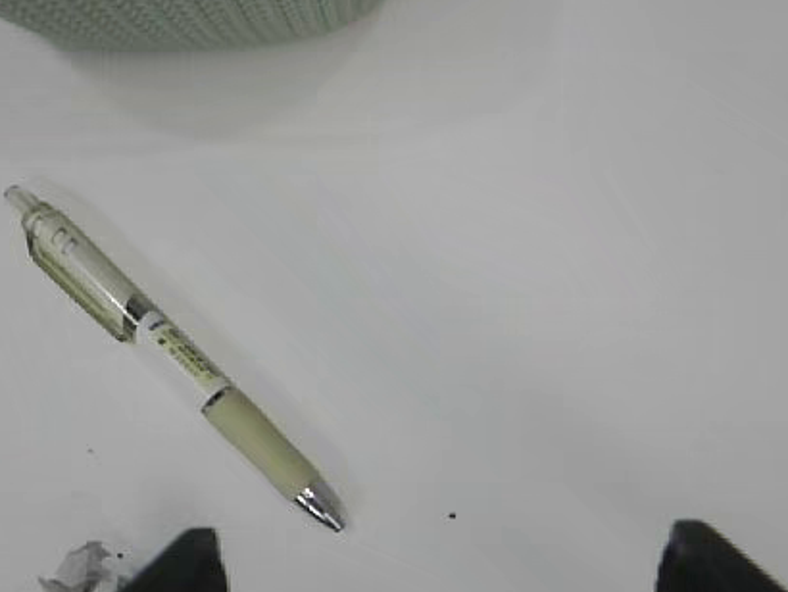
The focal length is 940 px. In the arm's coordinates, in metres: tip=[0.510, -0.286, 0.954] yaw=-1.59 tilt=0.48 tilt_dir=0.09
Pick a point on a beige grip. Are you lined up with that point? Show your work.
Beige grip: at (233, 414)
Where the gripper would land: (454, 463)
Error right in the image ≈ -0.065 m
Error up in the image ≈ 0.016 m
Image right, in the arm's axes = (cos(yaw), sin(yaw)) = (cos(-1.59), sin(-1.59)) = (-0.019, -1.000)
Image up, in the arm's axes = (-sin(yaw), cos(yaw)) = (1.000, -0.019)
Move = error right * image right + error up * image up = -0.065 * (-0.019, -1.000) + 0.016 * (1.000, -0.019) = (0.017, 0.065) m
Target = tip + move = (0.510, -0.286) + (0.017, 0.065) = (0.527, -0.221) m
Distance to move = sqrt(0.017^2 + 0.065^2) = 0.067 m
Lined up (within 0.02 m)? 0.067 >= 0.02, so no
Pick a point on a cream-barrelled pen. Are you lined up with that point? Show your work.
Cream-barrelled pen: at (87, 275)
Where the gripper would land: (454, 463)
Error right in the image ≈ -0.111 m
Error up in the image ≈ 0.058 m
Image right, in the arm's axes = (cos(yaw), sin(yaw)) = (cos(-1.59), sin(-1.59)) = (-0.019, -1.000)
Image up, in the arm's axes = (-sin(yaw), cos(yaw)) = (1.000, -0.019)
Move = error right * image right + error up * image up = -0.111 * (-0.019, -1.000) + 0.058 * (1.000, -0.019) = (0.060, 0.110) m
Target = tip + move = (0.510, -0.286) + (0.060, 0.110) = (0.570, -0.176) m
Distance to move = sqrt(0.060^2 + 0.110^2) = 0.125 m
Lined up (within 0.02 m)? 0.125 >= 0.02, so no
